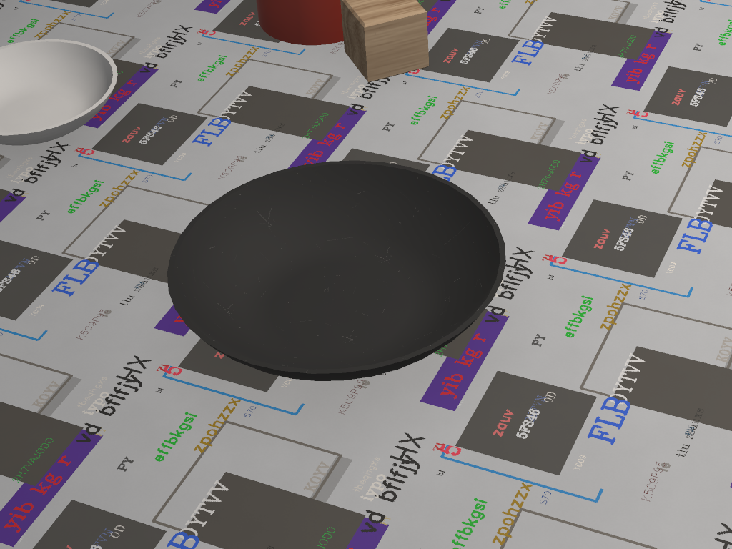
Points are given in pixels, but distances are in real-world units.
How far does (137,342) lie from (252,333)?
62 millimetres

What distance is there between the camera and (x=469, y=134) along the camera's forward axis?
2.963ft

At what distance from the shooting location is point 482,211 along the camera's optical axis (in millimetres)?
780

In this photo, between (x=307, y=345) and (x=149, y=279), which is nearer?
(x=307, y=345)

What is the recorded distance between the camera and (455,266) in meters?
0.782

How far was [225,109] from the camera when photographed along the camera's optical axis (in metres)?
0.942

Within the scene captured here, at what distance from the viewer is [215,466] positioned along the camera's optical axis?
0.700 m

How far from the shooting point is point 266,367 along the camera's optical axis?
0.697 m

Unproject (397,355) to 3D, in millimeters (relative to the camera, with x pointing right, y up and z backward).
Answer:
(16, -41, -742)

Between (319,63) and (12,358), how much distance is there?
0.318 m

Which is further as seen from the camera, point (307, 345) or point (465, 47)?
point (465, 47)

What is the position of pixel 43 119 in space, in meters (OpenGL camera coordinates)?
(-0.205, 0.099, -0.939)

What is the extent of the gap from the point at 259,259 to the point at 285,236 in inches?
0.85

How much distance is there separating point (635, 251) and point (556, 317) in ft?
0.229

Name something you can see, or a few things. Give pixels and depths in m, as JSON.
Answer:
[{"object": "block", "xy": [385, 36], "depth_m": 0.938}]

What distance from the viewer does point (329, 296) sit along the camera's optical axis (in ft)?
2.577

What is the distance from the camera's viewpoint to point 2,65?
0.969 meters

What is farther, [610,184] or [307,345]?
[610,184]
